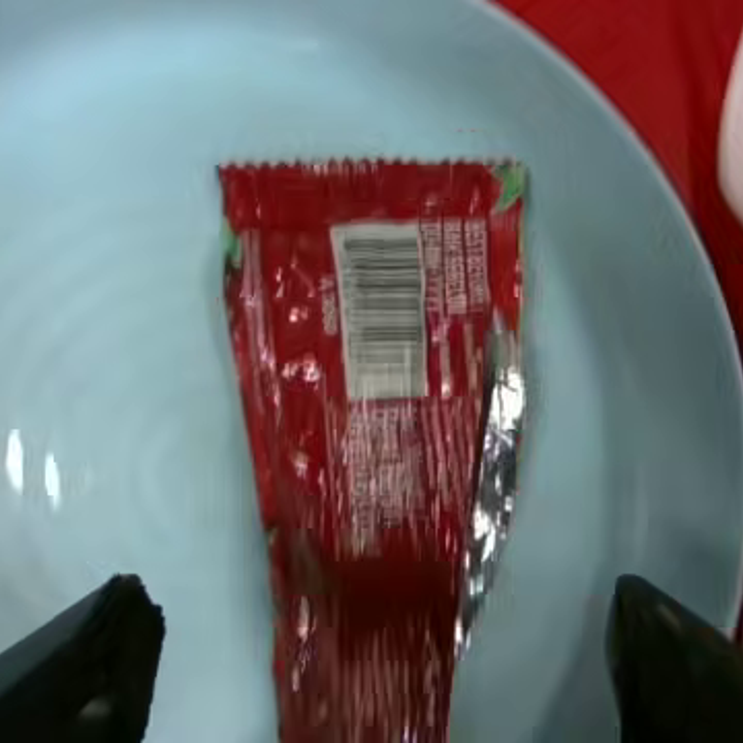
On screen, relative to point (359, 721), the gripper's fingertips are higher.
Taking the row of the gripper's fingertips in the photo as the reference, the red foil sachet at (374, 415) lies above it.
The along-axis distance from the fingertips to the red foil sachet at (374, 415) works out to 37 millimetres.
